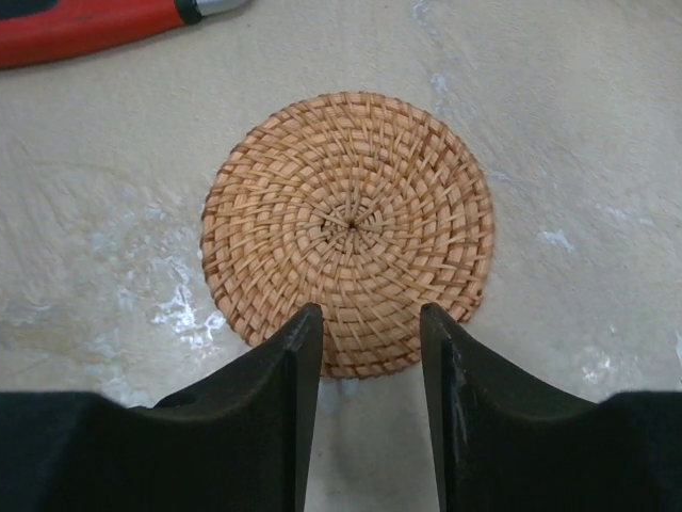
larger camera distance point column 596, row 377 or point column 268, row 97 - Point column 268, row 97.
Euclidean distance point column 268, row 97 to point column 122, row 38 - 65 millimeters.
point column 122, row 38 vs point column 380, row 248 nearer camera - Point column 380, row 248.
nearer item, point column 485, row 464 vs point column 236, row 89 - Point column 485, row 464.
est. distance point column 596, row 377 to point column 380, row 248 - 87 millimeters.
